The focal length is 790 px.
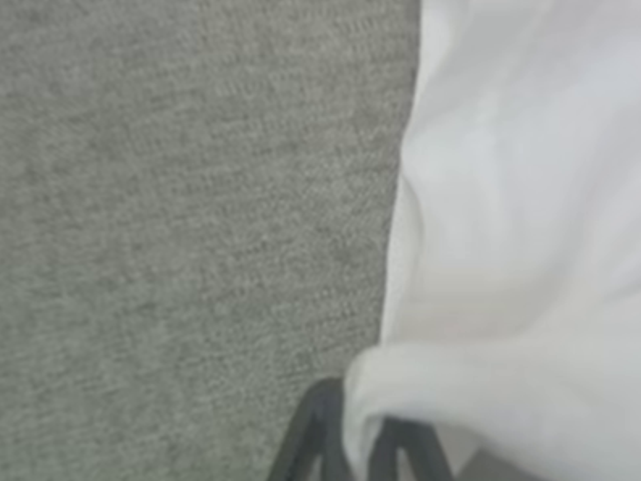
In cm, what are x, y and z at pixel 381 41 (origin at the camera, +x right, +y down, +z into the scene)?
(1.1, -3.4, 14.2)

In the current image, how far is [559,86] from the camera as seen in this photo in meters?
0.127

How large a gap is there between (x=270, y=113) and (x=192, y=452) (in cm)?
5.8

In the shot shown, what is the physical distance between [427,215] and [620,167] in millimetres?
31

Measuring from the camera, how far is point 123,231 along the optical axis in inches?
5.23

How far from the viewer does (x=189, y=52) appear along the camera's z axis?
0.145 metres

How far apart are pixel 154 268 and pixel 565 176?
66mm

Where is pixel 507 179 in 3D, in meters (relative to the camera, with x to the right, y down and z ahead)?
(0.029, -0.009, 0.123)

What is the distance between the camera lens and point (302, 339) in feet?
0.402

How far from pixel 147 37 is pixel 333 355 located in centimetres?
6.7

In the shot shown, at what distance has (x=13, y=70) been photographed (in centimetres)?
14.8

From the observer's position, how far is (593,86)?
0.414ft

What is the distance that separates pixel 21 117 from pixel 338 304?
6.5 cm

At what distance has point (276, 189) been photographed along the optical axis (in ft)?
0.436

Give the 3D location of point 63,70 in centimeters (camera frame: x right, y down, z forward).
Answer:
(-4.4, -2.9, 14.7)

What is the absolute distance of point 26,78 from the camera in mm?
147

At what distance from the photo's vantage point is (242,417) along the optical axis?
0.119m
